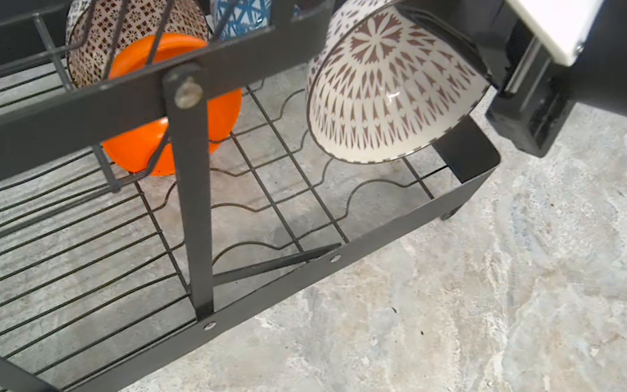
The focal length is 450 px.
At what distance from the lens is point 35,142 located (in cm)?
10.7

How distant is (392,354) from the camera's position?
34.6 cm

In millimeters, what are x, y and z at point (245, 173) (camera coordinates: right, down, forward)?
(-62, -17, 396)

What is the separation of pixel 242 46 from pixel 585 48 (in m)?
0.144

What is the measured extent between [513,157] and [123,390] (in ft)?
1.319

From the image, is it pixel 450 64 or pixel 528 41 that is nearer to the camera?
pixel 528 41

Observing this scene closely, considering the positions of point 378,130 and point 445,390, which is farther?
point 445,390

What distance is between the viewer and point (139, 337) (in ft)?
1.033

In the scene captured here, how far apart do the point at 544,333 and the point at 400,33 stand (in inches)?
10.32

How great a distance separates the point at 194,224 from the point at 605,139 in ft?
1.573

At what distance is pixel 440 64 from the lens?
0.901 feet

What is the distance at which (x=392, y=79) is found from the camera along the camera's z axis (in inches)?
11.01

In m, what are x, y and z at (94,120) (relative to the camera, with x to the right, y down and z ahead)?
(-0.057, -0.018, 0.113)

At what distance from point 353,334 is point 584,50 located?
23.3 centimetres

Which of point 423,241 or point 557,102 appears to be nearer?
point 557,102

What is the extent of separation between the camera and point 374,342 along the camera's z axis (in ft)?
1.141

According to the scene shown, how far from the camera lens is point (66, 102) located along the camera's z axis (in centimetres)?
10.5

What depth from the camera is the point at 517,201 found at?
0.439 m

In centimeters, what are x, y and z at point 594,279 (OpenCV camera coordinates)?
(24.5, 7.0, 41.3)

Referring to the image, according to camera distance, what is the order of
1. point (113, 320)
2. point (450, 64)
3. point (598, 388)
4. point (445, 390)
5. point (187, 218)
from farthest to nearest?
1. point (598, 388)
2. point (445, 390)
3. point (113, 320)
4. point (450, 64)
5. point (187, 218)

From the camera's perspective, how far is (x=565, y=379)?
0.363 m

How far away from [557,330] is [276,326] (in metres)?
0.233

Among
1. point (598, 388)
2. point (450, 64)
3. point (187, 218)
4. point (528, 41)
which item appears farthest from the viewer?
point (598, 388)
